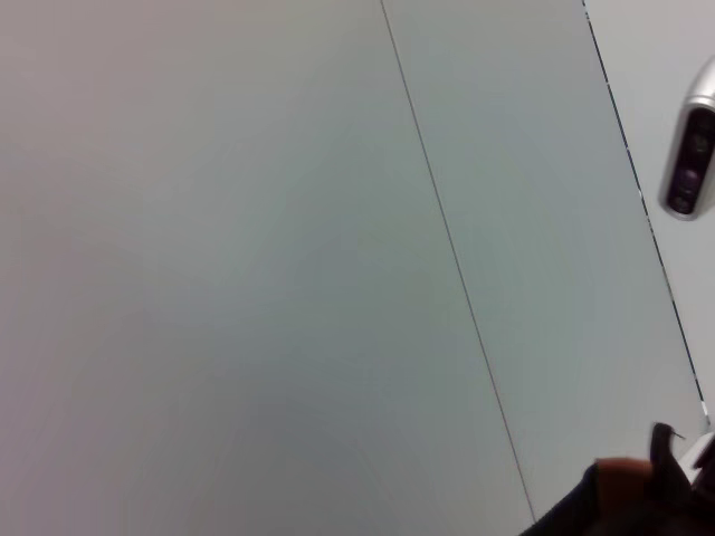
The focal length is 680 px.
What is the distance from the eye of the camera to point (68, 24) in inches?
15.84

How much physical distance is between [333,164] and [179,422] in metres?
0.22

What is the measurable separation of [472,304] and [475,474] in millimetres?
148

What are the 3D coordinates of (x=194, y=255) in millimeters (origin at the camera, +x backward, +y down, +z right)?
(-441, -10, -100)

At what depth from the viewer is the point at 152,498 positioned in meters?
0.41

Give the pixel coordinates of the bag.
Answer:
(626, 508)

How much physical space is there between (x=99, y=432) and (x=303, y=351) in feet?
0.49

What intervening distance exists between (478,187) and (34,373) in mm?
416

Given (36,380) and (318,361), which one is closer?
(36,380)

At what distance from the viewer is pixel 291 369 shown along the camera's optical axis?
48.3 centimetres

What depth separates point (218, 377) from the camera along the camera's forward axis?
448 millimetres

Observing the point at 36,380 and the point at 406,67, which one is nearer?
the point at 36,380

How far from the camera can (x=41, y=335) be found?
14.91 inches

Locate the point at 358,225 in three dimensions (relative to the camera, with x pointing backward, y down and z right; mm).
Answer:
(-534, -36, 6)

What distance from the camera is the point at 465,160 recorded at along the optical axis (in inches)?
24.81

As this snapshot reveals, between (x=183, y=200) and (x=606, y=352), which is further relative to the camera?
(x=606, y=352)

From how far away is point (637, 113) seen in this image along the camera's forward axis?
0.81 meters

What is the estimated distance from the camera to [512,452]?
2.058 feet
